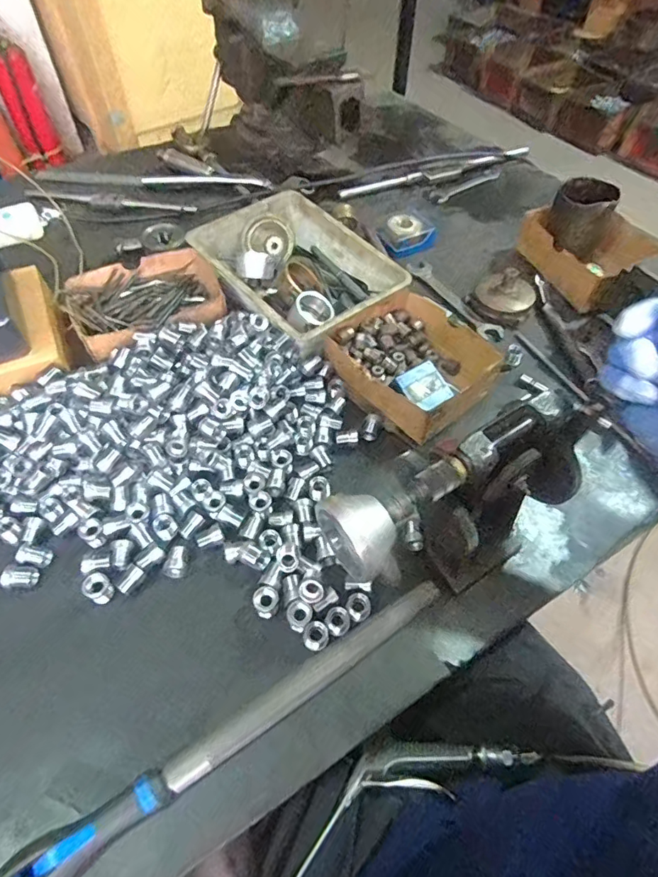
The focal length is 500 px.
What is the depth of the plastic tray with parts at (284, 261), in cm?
63.3
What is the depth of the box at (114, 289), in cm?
60.8
